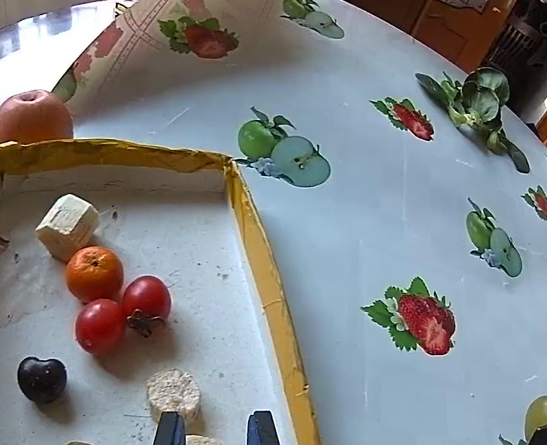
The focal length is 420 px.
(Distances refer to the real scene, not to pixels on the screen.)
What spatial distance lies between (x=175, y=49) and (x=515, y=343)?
450mm

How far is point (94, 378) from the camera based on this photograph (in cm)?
20.8

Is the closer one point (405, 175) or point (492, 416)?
point (492, 416)

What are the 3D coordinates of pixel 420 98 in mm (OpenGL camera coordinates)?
(199, 174, -533)

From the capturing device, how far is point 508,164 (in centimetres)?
55.2

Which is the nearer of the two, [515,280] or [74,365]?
[74,365]

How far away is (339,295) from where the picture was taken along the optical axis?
31.1 centimetres

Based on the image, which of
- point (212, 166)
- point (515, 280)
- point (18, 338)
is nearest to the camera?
point (18, 338)

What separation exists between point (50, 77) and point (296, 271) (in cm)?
39.4

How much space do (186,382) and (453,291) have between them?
0.263m

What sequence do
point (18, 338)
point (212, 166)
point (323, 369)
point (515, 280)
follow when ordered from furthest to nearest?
point (515, 280) > point (212, 166) > point (323, 369) > point (18, 338)

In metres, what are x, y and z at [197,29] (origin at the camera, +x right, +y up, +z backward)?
(-0.078, 0.225, -0.443)

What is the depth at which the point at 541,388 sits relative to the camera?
1.041 feet

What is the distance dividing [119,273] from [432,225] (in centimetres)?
30.4

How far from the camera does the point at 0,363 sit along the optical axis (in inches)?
7.57

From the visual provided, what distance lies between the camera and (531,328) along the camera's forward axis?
1.208 feet

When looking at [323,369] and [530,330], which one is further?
[530,330]

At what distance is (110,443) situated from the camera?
0.185m

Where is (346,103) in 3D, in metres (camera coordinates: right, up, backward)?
(0.083, 0.134, -0.457)

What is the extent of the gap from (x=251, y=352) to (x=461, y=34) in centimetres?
253.7

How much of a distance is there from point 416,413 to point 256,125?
0.288 meters

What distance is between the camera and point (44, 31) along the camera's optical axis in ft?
1.794

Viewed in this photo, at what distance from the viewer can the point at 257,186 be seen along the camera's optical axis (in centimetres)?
36.2
